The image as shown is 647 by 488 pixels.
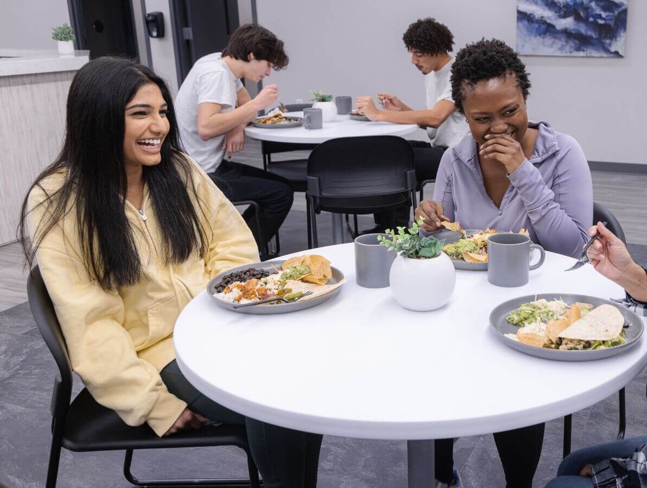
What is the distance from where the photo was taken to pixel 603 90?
18.1 feet

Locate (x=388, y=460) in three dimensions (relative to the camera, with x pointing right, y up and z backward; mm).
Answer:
(199, -659, -2047)

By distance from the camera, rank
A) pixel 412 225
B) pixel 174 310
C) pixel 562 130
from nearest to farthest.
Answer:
pixel 412 225, pixel 174 310, pixel 562 130

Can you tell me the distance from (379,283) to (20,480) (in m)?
1.38

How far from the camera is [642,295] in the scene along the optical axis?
4.03 ft

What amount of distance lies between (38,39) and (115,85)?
285 inches

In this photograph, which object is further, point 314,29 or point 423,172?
point 314,29

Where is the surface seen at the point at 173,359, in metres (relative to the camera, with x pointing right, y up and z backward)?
(-0.35, -0.27, -1.56)

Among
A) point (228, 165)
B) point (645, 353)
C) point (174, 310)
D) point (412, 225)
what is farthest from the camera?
point (228, 165)

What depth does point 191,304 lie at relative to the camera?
140 cm

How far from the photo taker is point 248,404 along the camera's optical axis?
1.01 m

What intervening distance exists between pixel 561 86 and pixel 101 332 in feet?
16.8

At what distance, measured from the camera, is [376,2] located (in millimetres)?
6285

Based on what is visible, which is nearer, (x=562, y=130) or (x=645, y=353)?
(x=645, y=353)

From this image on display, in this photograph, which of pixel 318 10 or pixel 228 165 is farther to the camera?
pixel 318 10

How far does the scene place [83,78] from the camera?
1.56 metres

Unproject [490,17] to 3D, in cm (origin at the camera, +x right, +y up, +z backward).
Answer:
(144, 197, -581)

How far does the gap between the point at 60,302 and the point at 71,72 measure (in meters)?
3.75

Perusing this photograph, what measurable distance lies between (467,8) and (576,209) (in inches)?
183

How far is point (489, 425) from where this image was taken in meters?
0.94

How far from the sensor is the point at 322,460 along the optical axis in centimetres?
207

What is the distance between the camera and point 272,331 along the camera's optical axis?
1247 millimetres

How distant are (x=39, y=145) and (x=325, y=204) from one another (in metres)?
2.47
